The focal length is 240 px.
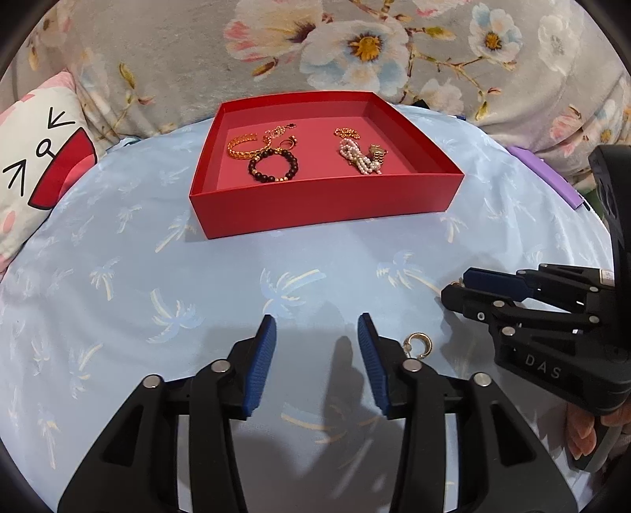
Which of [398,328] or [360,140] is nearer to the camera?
[398,328]

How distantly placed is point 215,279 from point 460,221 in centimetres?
23.7

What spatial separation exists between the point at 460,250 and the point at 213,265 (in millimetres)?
210

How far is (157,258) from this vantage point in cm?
17.8

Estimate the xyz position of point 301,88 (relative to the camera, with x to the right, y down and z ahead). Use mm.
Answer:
(-30, -341, 408)

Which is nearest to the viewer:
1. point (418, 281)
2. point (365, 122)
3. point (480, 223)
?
point (418, 281)

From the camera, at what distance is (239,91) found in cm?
38.8

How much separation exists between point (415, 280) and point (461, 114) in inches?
21.69

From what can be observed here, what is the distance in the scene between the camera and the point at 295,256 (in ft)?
0.600

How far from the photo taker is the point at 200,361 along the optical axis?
0.124 m

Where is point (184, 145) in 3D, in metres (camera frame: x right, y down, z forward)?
(-0.215, -0.182, 0.326)

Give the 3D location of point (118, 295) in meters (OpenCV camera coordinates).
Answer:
(-0.162, 0.033, 0.148)

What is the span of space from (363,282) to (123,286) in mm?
196

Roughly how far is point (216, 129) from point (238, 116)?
89mm

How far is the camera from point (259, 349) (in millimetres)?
89

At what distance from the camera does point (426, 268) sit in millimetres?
177

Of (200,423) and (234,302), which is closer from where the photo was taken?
(200,423)

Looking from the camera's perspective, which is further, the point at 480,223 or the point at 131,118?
the point at 131,118

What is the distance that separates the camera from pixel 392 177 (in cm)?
18.0

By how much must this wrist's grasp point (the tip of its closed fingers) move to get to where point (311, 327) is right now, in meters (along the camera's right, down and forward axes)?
(-0.002, 0.009, 0.013)

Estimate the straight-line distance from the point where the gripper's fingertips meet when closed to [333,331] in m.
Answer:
0.019

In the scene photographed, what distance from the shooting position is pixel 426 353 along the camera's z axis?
129 mm

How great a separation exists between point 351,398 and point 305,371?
30mm

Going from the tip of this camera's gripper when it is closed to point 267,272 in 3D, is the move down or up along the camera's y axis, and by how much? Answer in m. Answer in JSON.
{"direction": "up", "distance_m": 0.023}

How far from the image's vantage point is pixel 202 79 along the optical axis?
1.119 ft

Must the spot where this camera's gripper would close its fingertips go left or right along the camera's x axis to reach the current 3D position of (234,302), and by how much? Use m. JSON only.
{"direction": "left", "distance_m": 0.054}

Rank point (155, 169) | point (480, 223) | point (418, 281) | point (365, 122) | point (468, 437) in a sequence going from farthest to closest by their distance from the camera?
1. point (365, 122)
2. point (155, 169)
3. point (480, 223)
4. point (418, 281)
5. point (468, 437)
